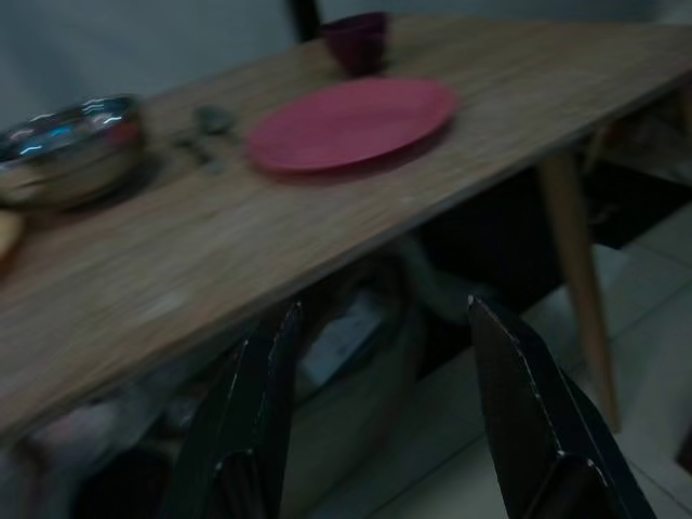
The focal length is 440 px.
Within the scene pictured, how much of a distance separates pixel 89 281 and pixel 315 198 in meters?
0.181

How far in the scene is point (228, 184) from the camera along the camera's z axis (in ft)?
1.368

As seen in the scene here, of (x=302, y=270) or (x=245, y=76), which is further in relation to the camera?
(x=245, y=76)

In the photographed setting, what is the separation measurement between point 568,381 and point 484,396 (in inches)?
1.02

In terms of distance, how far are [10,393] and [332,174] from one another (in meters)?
0.269

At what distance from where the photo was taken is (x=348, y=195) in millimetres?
344

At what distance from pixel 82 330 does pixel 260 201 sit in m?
0.162

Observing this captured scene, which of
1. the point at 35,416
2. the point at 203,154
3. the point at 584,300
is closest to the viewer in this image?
the point at 35,416

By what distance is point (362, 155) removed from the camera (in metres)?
0.384

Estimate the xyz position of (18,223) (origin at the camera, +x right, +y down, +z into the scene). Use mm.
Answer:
(-318, -34, 418)

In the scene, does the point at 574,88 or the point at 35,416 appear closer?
the point at 35,416

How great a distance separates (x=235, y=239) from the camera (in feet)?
1.083

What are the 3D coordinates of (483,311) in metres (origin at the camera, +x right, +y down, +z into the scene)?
(0.031, 0.012, 0.102)

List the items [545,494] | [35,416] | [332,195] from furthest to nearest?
[332,195] → [35,416] → [545,494]

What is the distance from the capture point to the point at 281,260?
0.294m

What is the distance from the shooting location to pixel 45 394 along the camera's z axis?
244 mm

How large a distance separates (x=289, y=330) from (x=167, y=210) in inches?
13.58

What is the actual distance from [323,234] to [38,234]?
291 mm

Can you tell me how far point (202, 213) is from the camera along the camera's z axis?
0.378m

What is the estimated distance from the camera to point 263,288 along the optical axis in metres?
0.274

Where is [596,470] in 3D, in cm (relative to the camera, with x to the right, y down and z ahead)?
(3.5, 3.1, 6.3)

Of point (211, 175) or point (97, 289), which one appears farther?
point (211, 175)

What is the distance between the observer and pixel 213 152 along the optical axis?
0.495m
